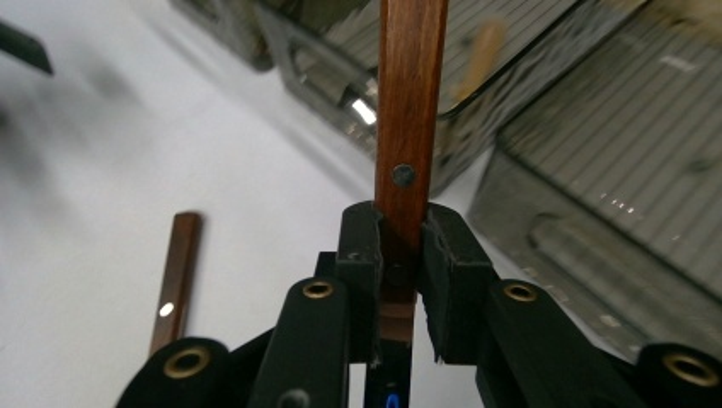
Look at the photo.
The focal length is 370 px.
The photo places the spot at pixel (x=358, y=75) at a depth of 183 mm.
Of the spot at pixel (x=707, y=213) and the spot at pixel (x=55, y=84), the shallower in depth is the spot at pixel (x=707, y=213).
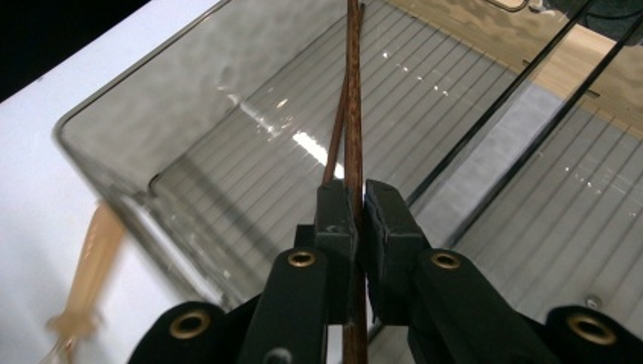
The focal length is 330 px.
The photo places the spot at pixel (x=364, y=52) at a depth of 258 mm.
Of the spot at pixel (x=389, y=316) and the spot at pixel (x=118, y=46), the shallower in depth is the spot at pixel (x=389, y=316).
